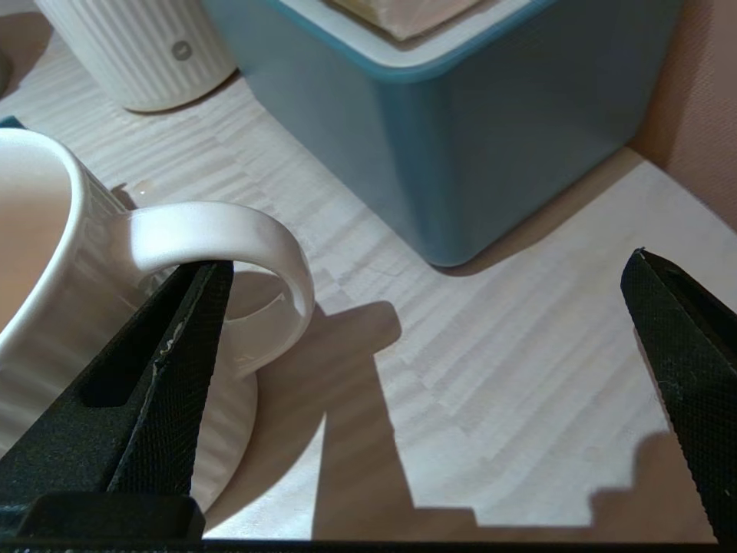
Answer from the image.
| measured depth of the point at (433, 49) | 111 millimeters |
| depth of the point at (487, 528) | 138 millimeters |
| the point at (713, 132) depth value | 185 millimeters |
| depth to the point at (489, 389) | 159 millimeters |
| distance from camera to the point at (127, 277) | 100 millimeters |
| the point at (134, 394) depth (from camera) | 73 millimeters |
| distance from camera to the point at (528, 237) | 186 millimeters |
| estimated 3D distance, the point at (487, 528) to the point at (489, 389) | 41 millimeters |
